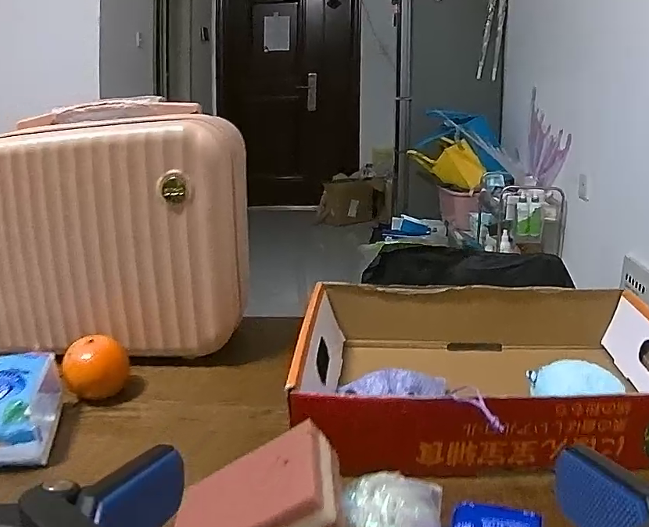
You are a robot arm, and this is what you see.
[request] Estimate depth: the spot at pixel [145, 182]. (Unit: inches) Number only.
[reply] 20.2
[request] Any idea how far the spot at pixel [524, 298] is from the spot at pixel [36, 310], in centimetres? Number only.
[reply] 50.4
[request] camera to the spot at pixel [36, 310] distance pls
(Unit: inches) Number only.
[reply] 21.7
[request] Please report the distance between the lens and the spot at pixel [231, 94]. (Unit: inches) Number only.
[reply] 186.4
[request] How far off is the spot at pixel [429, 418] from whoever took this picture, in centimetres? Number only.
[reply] 37.4
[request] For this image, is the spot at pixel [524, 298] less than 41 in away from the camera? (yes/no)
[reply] yes
